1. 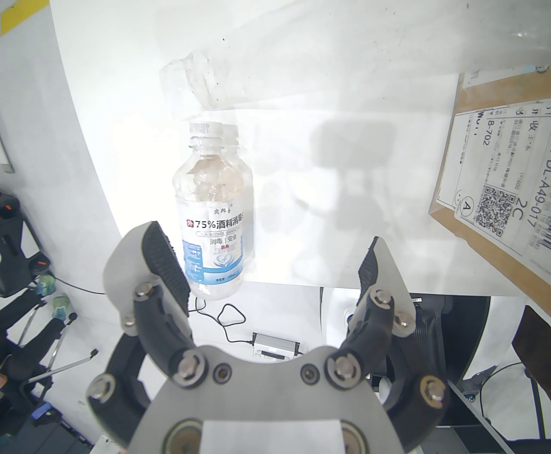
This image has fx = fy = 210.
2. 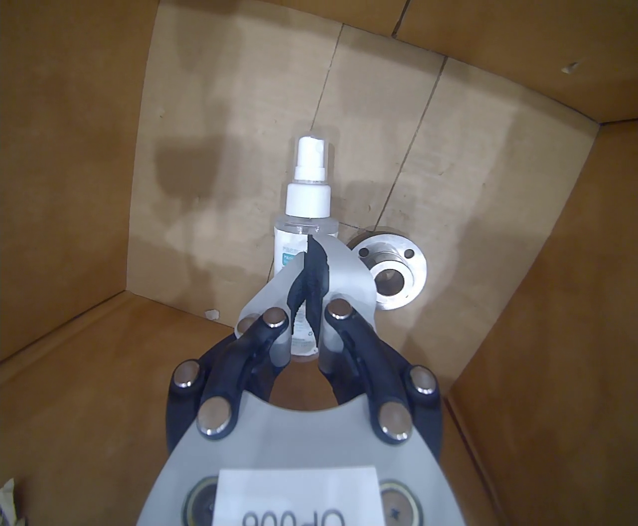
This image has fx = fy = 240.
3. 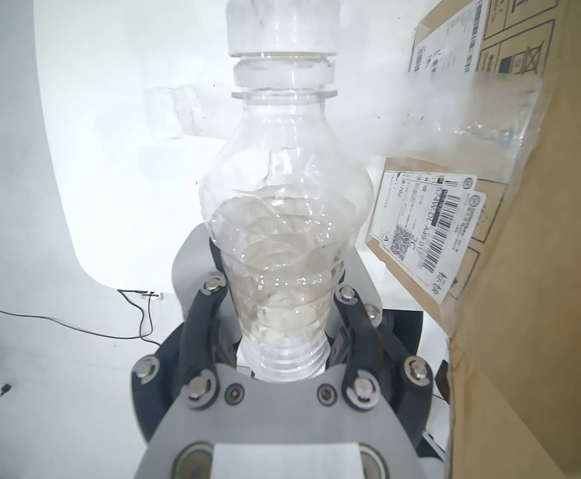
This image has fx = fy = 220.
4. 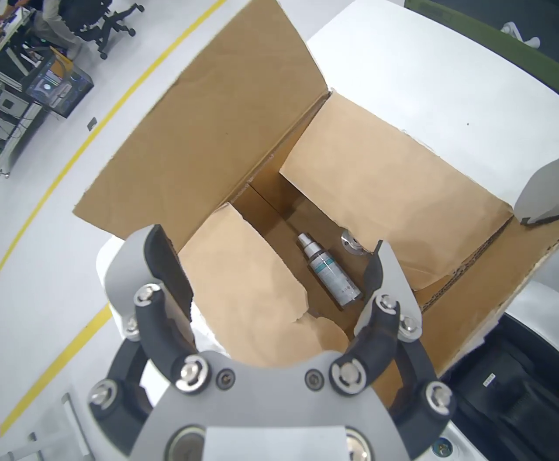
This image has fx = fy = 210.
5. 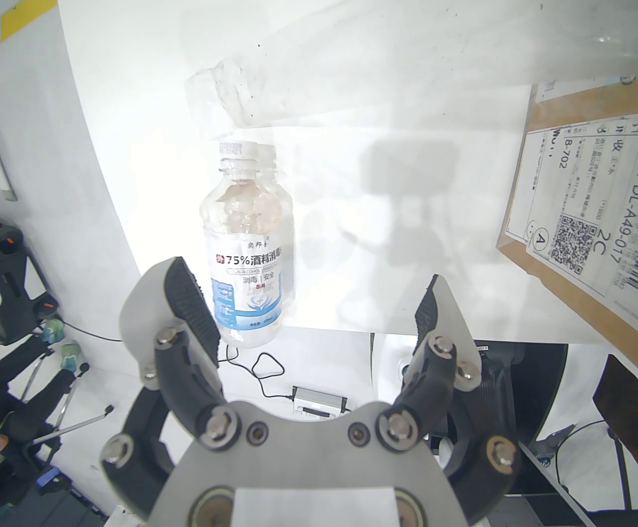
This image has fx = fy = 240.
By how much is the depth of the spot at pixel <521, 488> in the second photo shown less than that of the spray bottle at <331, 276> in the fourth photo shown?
21.9cm
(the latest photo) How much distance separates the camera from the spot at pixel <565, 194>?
12.0cm
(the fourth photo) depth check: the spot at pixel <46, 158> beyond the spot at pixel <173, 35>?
yes
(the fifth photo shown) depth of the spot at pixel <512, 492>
56.1cm
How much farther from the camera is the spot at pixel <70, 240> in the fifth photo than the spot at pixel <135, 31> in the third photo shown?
94.0cm
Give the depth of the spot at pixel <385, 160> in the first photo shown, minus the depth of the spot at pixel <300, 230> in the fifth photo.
-4.2cm
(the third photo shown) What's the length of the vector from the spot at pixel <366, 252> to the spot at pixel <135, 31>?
35.0cm
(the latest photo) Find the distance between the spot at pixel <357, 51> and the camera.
16.3cm
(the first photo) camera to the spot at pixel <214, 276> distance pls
21.1cm
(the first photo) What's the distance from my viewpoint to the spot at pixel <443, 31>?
13.9cm
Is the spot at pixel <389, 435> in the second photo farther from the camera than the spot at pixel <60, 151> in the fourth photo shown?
no
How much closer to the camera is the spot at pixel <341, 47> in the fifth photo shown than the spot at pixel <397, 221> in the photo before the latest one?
5.3cm
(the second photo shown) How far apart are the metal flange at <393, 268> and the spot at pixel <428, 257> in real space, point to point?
2.6cm
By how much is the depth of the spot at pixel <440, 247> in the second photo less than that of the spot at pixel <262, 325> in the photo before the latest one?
6.5cm
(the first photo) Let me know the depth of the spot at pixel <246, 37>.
16.8cm
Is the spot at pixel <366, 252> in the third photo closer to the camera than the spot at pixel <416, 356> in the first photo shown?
no
